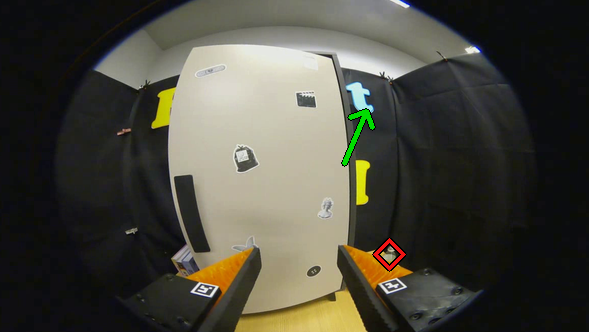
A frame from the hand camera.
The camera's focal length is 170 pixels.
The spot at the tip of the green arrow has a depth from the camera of 0.880 meters.
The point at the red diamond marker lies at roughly 0.456 meters from the camera.
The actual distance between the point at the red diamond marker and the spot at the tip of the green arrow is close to 0.862 meters.
